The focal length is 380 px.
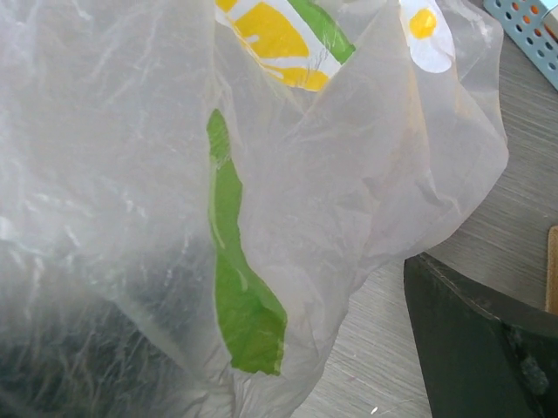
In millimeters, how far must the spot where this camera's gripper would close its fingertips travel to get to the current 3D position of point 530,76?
320

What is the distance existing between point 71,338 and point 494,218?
0.35 m

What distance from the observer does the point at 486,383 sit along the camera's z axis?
75 mm

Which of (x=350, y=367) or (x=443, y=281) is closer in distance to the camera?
(x=443, y=281)

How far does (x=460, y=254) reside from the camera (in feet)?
1.10

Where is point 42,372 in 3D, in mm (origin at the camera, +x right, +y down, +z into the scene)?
(-37, 25, 61)

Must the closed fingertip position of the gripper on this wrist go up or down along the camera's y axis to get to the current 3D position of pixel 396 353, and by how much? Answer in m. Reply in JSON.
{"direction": "down", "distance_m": 0.119}

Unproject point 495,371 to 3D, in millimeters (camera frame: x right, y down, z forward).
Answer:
(43, 32, 71)

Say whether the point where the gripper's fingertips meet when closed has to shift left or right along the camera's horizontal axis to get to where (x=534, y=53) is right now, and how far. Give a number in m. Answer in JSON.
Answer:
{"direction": "right", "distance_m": 0.216}

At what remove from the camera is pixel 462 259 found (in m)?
0.34

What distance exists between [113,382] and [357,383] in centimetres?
32.1

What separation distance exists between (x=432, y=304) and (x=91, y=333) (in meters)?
0.09

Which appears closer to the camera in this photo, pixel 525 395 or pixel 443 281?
pixel 525 395

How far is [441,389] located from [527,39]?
0.34 metres

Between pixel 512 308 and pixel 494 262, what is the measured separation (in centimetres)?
29.1

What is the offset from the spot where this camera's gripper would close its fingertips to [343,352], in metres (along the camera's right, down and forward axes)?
(0.052, 0.120, 0.206)

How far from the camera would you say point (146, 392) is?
93 millimetres

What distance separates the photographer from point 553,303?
1.028ft

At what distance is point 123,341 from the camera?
83 millimetres

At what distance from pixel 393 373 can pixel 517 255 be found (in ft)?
0.52

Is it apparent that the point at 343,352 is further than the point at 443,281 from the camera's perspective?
Yes

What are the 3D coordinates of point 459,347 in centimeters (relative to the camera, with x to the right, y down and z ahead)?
(4.4, 3.4, 8.8)

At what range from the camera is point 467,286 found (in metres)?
0.10

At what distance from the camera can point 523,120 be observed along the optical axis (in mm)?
329

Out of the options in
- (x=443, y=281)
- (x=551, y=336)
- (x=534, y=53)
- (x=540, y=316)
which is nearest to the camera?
(x=551, y=336)

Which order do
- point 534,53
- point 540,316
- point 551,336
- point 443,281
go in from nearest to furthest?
point 551,336 → point 540,316 → point 443,281 → point 534,53

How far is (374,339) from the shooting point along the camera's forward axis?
0.35 metres
